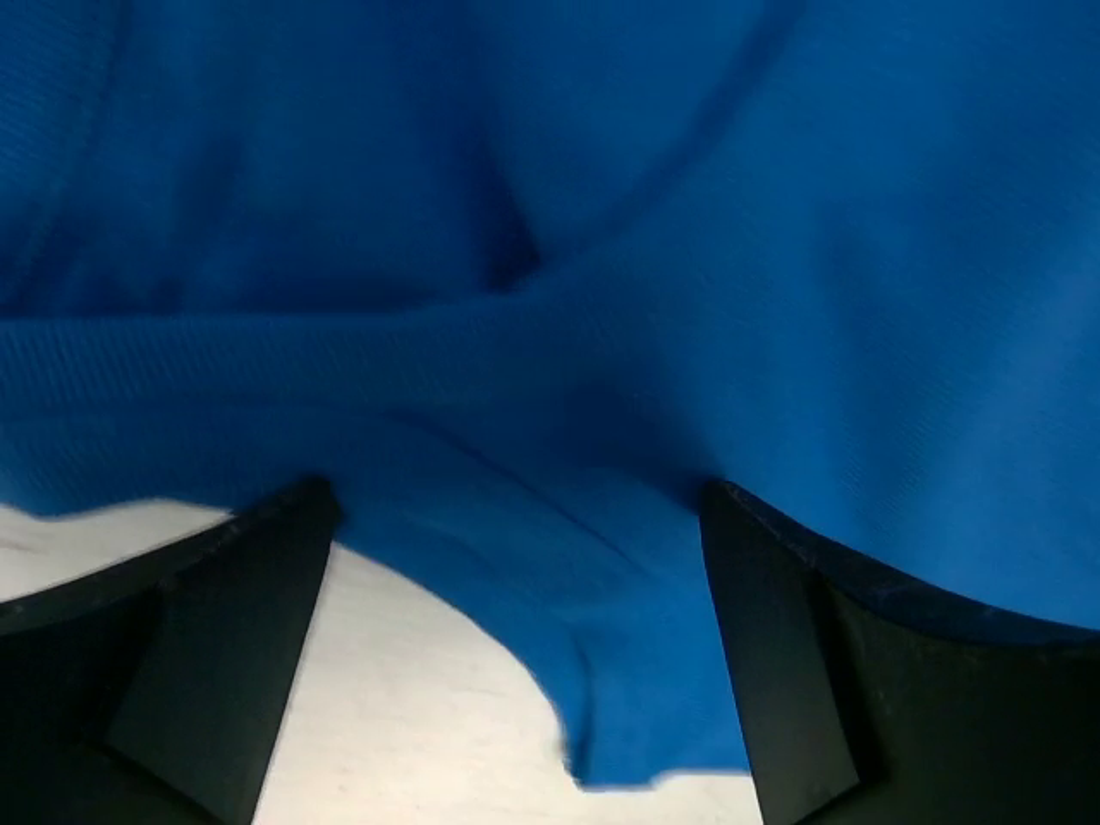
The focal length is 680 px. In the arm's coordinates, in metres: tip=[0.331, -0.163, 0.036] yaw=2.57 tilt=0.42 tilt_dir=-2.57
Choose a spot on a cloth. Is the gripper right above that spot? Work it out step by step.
Cloth: at (521, 270)
Spot straight below the gripper: (511, 487)
Offset right in the picture ≈ 0.003 m
Offset up in the picture ≈ 0.048 m
Picture right, in the arm's axes = (cos(yaw), sin(yaw)) = (cos(2.57), sin(2.57)) = (-0.841, 0.541)
Picture up, in the arm's axes = (-sin(yaw), cos(yaw)) = (-0.541, -0.841)
Move = offset right * picture right + offset up * picture up = 0.003 * (-0.841, 0.541) + 0.048 * (-0.541, -0.841) = (-0.028, -0.039) m
Target = tip + move = (0.331, -0.163) + (-0.028, -0.039) = (0.303, -0.202) m
Length of the move = sqrt((-0.028)^2 + (-0.039)^2) = 0.048 m
Lined up (within 0.02 m)? 0.048 >= 0.02, so no
